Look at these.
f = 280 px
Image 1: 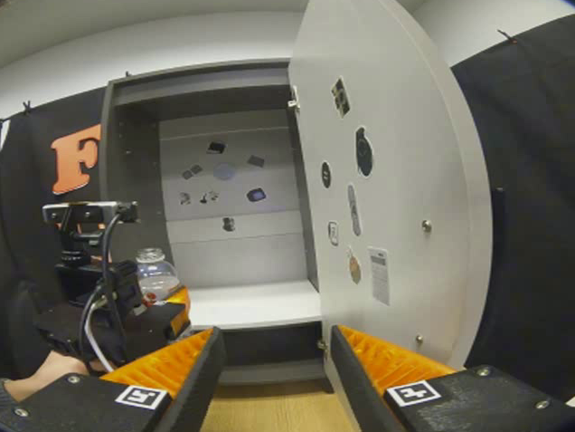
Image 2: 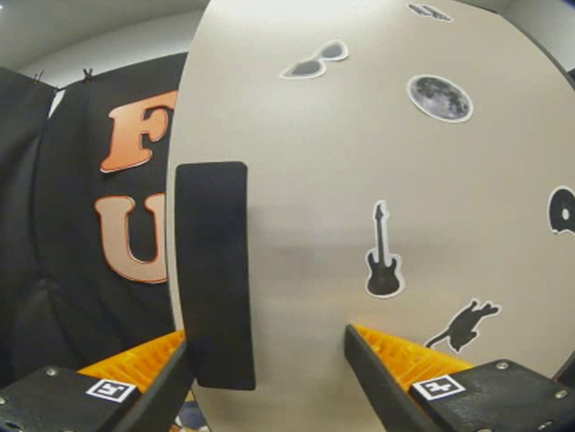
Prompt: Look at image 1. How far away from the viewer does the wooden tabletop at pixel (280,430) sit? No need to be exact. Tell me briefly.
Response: 45 cm from the camera.

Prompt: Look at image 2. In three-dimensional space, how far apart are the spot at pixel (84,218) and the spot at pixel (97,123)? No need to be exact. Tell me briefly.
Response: Just about 40 cm.

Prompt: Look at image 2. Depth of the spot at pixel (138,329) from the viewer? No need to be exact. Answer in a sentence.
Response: I'd estimate 70 cm.

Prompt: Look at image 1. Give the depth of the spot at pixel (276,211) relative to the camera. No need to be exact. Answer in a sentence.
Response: The spot at pixel (276,211) sits about 86 cm away.

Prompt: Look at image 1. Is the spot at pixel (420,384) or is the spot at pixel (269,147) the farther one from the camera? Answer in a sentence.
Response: The spot at pixel (269,147) is farther.

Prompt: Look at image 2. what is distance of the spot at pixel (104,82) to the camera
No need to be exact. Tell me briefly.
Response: Depth: 75 cm.

